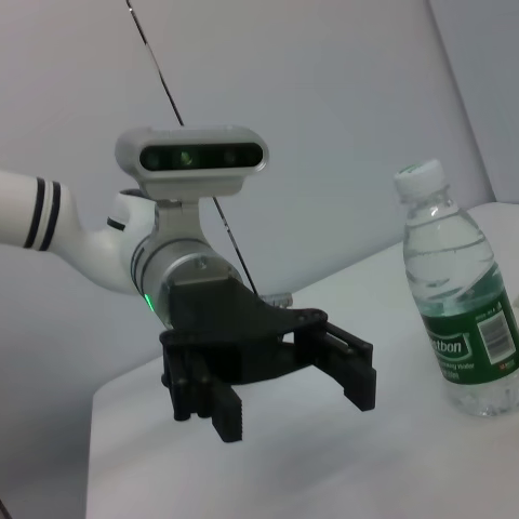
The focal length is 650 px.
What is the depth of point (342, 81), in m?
0.853
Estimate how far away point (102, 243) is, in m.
0.505
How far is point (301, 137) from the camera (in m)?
0.855
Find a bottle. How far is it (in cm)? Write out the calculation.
Pixel: (453, 275)
Edge pixels: (417, 165), (499, 413)
Apparent size = √((499 - 417)² + (413 - 165)²) = 261 px
Actual size ≈ 17.7 cm
Distance from the camera = focal length · actual size / apparent size = 650 · 17.7 / 261 = 44.1 cm
